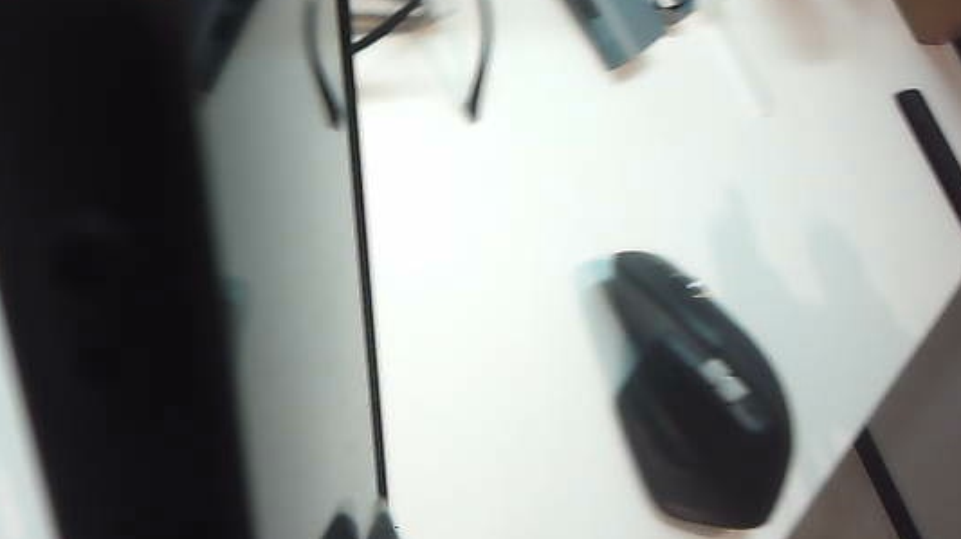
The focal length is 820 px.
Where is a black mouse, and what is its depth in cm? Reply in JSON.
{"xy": [696, 401], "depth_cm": 31.8}
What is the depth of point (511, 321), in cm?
30.9
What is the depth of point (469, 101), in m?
0.350
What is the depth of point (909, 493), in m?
2.039
